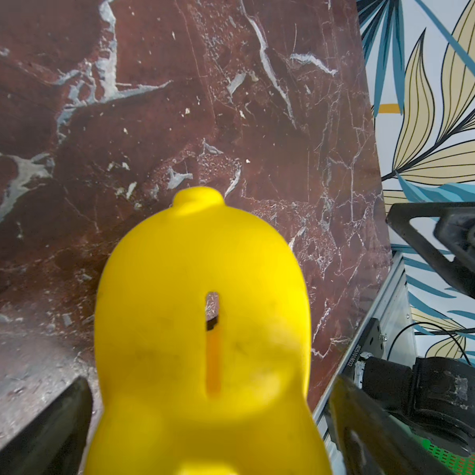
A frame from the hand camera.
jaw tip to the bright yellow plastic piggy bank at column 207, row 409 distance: 0.6 inches
